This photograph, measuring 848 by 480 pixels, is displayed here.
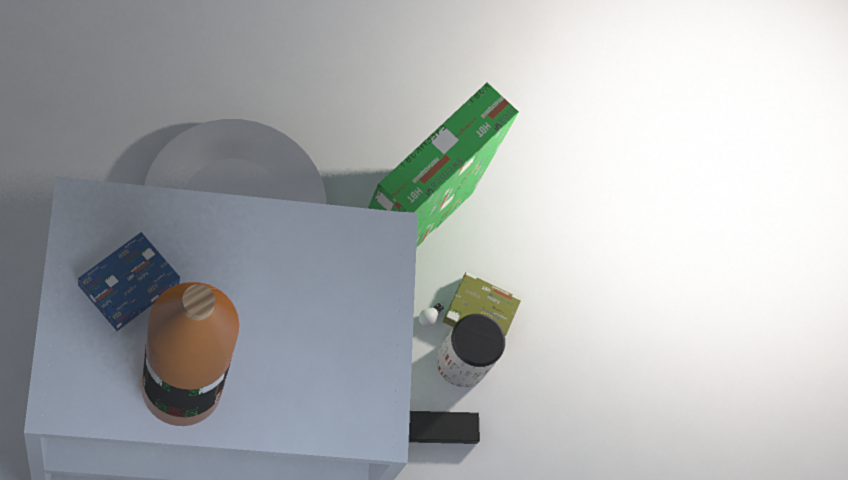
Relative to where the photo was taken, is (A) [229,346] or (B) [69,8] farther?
(B) [69,8]

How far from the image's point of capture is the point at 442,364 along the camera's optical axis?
226.2 centimetres

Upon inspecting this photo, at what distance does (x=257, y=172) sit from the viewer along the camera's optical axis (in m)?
2.339

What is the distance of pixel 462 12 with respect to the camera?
8.178 ft

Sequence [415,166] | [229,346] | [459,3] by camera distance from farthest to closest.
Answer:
[459,3]
[415,166]
[229,346]

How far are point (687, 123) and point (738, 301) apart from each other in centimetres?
28.5

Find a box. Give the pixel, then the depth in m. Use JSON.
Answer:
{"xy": [128, 281], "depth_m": 1.827}

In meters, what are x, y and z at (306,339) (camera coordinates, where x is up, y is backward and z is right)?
(-0.112, -1.872, -0.132)

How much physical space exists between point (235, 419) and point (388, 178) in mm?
397

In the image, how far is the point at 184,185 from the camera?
2.311m

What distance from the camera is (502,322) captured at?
7.560 ft

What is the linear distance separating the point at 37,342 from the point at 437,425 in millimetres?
630

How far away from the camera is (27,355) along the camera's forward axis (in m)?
2.193

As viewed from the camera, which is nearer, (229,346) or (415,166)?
(229,346)

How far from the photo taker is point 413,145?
94.57 inches

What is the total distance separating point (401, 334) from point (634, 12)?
870mm

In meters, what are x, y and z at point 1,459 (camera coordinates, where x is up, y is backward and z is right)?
(-0.283, -2.141, -0.544)

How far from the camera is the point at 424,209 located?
2110 mm
